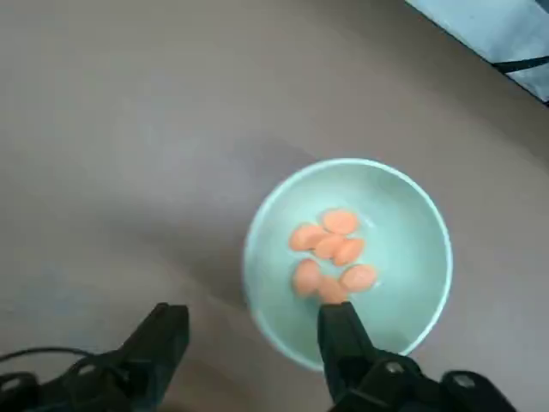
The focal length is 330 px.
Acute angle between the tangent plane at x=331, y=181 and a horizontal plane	51°
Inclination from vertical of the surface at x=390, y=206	41°
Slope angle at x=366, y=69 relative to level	0°
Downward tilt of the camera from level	84°
